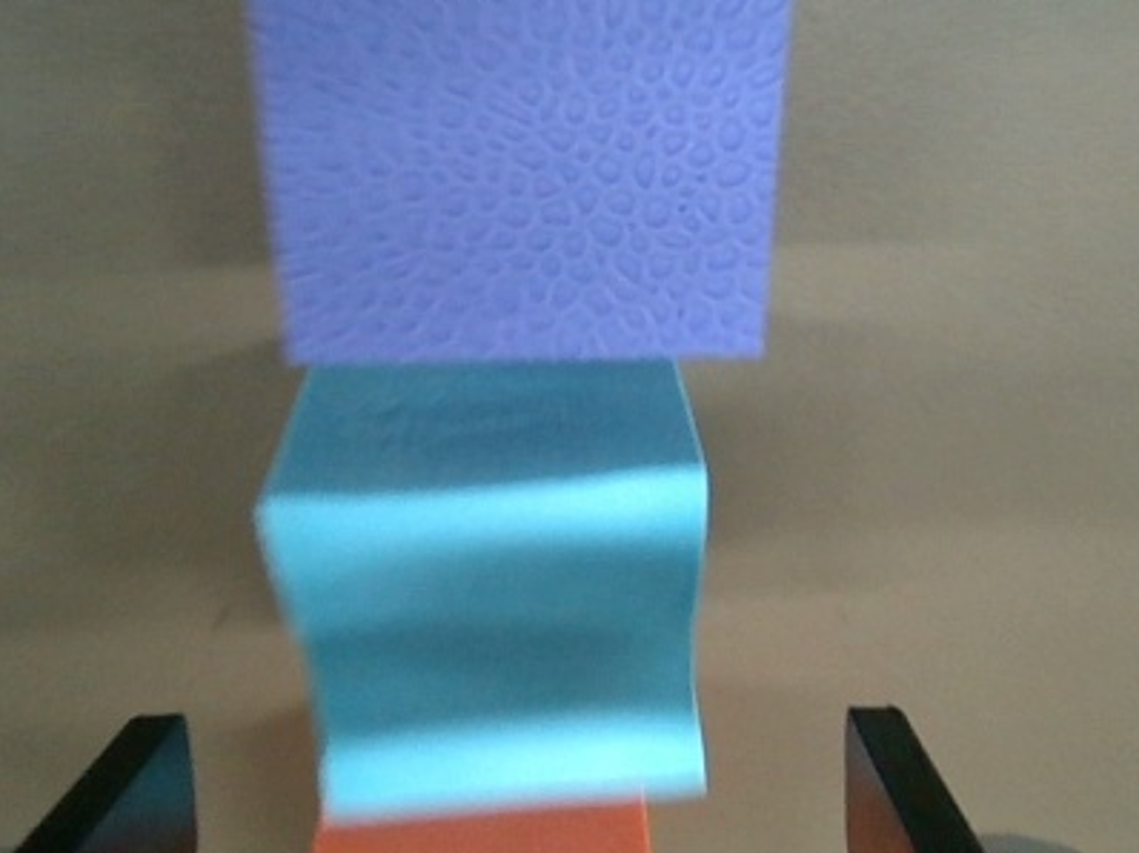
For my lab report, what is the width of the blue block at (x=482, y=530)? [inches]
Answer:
2.1 inches
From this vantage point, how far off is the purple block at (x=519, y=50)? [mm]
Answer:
128 millimetres
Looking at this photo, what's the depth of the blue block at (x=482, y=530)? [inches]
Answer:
5.4 inches
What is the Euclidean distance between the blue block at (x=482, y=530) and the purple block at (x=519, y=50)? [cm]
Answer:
5.8 centimetres
